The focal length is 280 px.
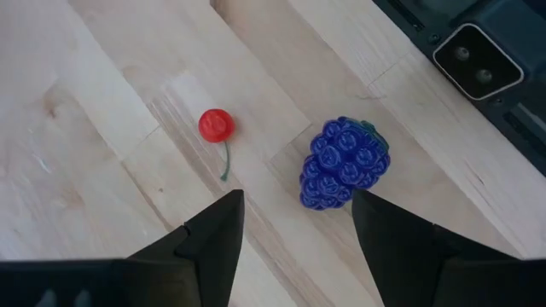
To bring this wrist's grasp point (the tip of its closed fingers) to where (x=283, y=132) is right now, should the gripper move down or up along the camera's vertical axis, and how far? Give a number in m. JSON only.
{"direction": "up", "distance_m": 0.037}

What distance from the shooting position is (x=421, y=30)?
0.644ft

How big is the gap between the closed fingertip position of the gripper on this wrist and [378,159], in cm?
7.0

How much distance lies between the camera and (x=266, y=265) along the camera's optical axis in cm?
20.4

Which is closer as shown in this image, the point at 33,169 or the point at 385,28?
the point at 385,28

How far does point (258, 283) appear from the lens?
20.5 centimetres

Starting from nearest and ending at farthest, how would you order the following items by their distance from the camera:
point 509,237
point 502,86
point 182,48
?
point 502,86
point 509,237
point 182,48

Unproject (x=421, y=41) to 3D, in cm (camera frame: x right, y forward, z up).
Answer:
(10.4, 19.6, 8.2)

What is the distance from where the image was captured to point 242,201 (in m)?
0.10

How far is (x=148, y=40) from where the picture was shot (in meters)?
0.23

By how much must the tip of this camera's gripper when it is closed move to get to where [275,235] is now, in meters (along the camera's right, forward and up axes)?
(-0.010, 0.095, -0.040)

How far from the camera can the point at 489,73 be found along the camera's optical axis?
155mm

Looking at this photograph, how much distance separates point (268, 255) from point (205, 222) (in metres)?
0.14

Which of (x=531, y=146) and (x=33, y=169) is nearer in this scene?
(x=531, y=146)

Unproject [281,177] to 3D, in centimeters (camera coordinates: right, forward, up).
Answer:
(0.5, 20.6, -1.6)

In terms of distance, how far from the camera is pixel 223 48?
0.22m

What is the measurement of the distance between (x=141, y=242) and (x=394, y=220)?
0.21 metres

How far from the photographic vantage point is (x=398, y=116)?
0.640ft

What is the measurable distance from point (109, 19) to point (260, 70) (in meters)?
0.15

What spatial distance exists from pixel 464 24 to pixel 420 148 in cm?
7.9

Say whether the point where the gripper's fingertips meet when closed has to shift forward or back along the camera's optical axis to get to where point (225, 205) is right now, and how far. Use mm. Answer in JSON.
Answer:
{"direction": "back", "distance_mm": 20}

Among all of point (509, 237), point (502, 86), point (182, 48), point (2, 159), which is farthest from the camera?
point (2, 159)

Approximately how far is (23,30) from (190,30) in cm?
16.7

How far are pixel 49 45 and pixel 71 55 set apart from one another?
25mm

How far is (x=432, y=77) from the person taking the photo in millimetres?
193

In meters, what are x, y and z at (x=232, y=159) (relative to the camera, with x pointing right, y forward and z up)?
(-0.033, 0.214, -0.003)

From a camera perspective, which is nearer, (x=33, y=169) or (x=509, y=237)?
(x=509, y=237)
